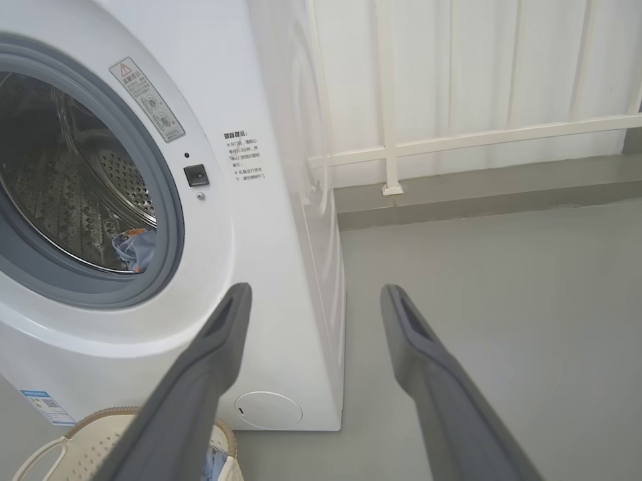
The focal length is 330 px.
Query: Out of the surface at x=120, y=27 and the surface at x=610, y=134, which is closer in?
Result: The surface at x=120, y=27
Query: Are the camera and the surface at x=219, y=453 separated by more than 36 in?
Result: No
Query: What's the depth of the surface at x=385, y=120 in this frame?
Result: About 45.6 in
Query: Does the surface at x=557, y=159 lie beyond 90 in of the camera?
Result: No
